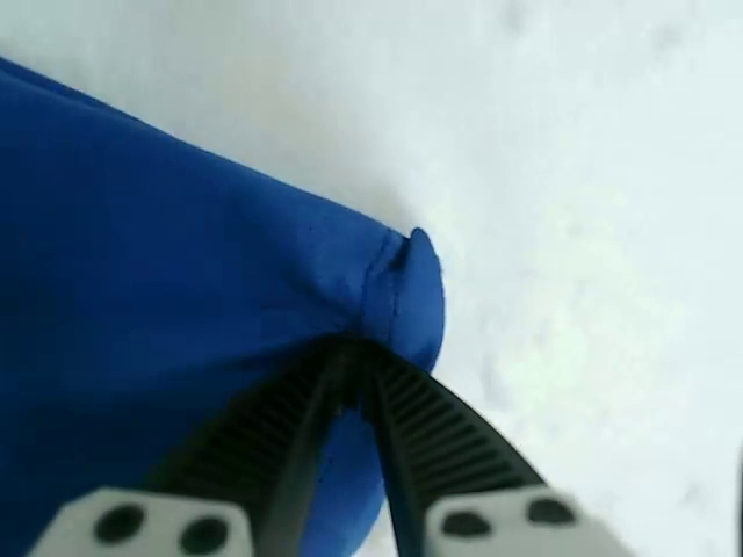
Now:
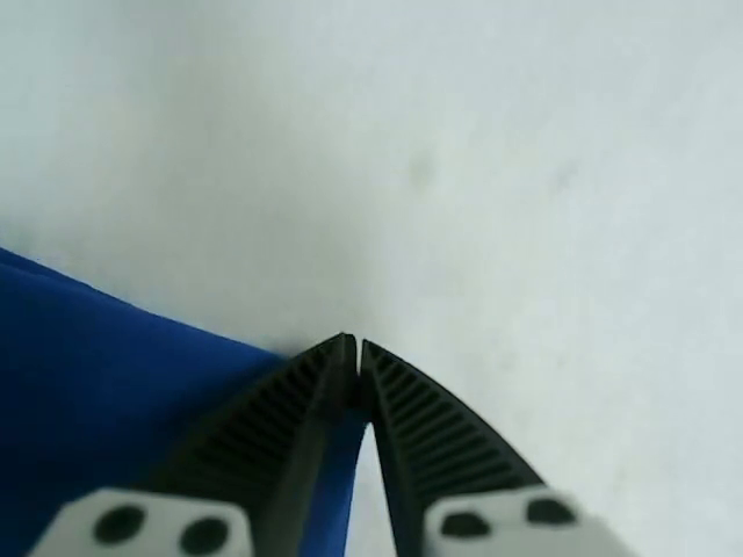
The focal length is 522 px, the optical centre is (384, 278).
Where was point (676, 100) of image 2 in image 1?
out of view
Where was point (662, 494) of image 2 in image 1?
[705, 376]
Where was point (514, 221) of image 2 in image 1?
[611, 81]
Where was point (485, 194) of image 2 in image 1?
[584, 47]
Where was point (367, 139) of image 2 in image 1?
out of view
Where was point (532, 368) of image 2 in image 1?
[601, 242]
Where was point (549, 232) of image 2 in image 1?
[646, 99]
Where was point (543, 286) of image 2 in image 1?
[629, 157]
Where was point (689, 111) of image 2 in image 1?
out of view
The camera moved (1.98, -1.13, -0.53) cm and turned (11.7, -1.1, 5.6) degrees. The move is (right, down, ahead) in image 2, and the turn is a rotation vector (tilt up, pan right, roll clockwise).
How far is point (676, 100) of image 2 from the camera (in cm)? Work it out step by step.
Match in image 1: out of view, so can't triangulate
Depth by eye ≈ 14.4 cm
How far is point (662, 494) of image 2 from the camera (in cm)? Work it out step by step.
Match in image 1: (705, 376)
Lens distortion: small
Corrected for the turn = (705, 376) rotated by (-11.7, 1.1, -5.6) degrees = (752, 459)
Parallax in x = 752 - 662 = 90 px
Pixels from centre = 752 - 384 = 368 px
Depth = (focal length × move right - pixels from centre × move ahead) / parallax = (522 × 1.98 - 368 × (-0.53)) / 90 = (1033.56 - (-195.04)) / 90 = 1228.6 / 90 = 13.7 cm
